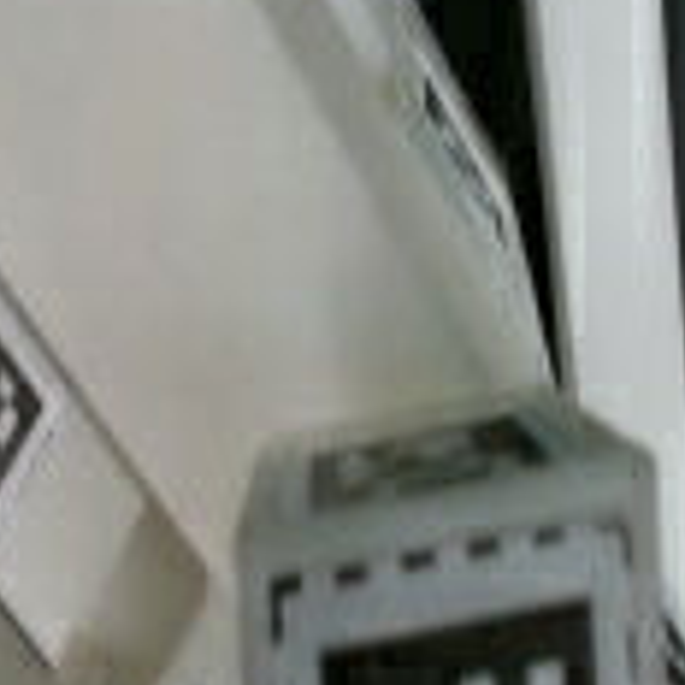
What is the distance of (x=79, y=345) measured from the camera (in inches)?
3.70

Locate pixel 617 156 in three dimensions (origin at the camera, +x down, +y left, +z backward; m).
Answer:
(-0.019, -0.049, -0.163)

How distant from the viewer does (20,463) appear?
0.557 feet

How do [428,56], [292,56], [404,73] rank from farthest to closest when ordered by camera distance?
[428,56], [404,73], [292,56]

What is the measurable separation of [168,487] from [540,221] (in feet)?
0.322

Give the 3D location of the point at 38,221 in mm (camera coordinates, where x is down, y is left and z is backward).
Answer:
(-7, 29, -92)

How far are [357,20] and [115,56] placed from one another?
0.190 ft

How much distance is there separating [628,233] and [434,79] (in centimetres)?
3.9

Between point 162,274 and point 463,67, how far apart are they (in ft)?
0.344

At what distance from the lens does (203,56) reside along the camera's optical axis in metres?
0.088

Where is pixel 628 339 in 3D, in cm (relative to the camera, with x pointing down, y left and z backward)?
(0.0, -5.3, -16.9)

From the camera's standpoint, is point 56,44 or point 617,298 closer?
point 56,44

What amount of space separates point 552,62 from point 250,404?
0.086 metres

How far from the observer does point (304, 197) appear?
9.0 centimetres

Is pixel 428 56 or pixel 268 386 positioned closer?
pixel 268 386

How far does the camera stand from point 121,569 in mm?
170

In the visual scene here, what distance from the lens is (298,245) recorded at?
9.1 centimetres

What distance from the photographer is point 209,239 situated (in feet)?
0.300

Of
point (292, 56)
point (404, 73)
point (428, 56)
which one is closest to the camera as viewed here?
point (292, 56)

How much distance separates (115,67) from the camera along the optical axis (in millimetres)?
89

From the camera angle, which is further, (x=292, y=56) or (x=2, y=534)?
(x=2, y=534)

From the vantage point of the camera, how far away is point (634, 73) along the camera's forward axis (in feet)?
0.525

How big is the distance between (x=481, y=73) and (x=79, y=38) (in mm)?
110
